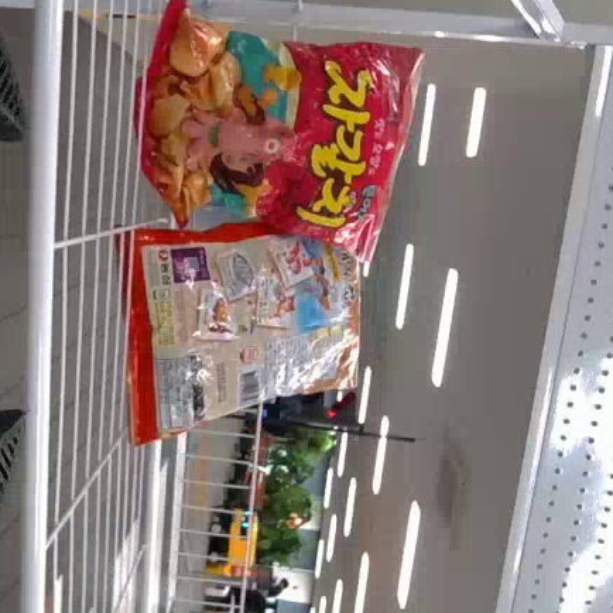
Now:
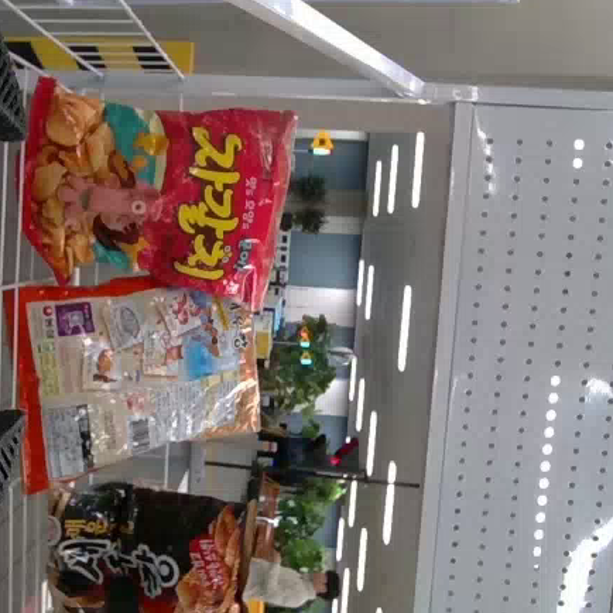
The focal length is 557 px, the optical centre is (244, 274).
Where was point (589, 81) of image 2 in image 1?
hidden
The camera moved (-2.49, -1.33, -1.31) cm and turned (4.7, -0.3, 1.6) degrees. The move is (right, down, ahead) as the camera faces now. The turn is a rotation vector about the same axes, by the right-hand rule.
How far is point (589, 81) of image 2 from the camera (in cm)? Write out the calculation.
Match in image 1: hidden, so can't triangulate
Depth by eye ≈ 141.8 cm
